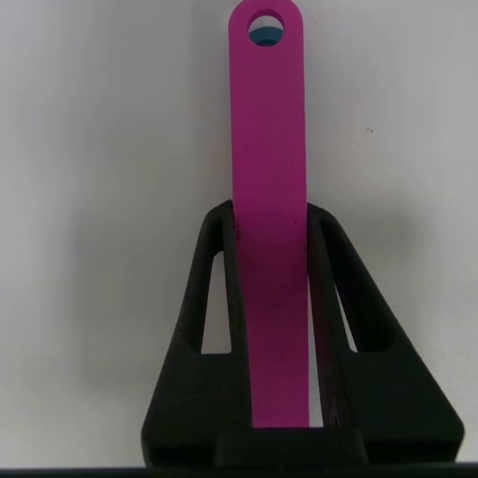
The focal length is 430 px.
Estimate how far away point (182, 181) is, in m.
0.13
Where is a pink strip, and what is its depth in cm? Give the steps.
Position in the image: (265, 67)
Edge pixels: (234, 214), (306, 212)
Span in pixels = √((306 − 234)² + (214 − 212)²) = 72 px
Actual span ≈ 1.8 cm
Distance = focal length × actual span / span in pixels = 430 × 1.8 / 72 = 10.8 cm
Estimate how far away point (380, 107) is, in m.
0.13
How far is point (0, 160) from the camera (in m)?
0.13
